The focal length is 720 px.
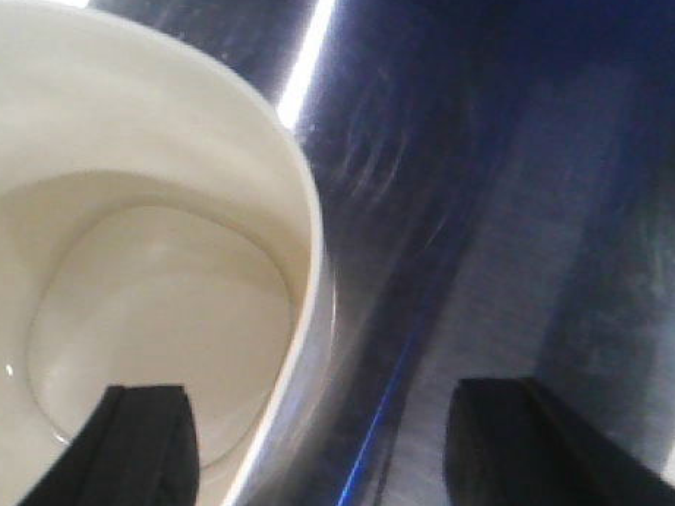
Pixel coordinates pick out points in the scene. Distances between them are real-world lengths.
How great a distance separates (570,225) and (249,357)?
130mm

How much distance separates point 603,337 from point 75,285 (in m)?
0.206

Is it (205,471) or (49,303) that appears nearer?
(205,471)

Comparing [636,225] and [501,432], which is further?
[636,225]

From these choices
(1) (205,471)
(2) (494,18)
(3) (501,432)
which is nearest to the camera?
(3) (501,432)

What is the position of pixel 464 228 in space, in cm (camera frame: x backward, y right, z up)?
(-27.4, 4.8, 0.9)

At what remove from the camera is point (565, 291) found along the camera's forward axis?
26.6 cm

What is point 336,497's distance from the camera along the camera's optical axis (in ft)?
0.834

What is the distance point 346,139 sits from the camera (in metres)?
0.286

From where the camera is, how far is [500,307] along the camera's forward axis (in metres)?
0.266

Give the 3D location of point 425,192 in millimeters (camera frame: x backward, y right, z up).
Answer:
(-279, 34, 23)

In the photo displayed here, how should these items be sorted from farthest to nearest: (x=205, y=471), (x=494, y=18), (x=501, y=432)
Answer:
(x=494, y=18) > (x=205, y=471) > (x=501, y=432)

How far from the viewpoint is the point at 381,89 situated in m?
0.288

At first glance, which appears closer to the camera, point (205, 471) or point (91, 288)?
point (205, 471)

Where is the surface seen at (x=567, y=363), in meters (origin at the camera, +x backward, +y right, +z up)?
(-0.263, 0.081, -0.039)

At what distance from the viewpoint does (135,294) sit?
0.292 meters

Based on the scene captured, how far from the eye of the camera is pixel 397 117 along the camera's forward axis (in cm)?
28.6

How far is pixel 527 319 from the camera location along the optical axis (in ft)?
0.871

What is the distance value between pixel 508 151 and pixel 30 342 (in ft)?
0.677

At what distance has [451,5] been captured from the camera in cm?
29.1

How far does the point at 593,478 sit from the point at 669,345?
0.651 ft

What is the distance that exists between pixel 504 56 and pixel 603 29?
4.0cm

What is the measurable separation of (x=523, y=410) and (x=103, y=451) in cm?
5.6
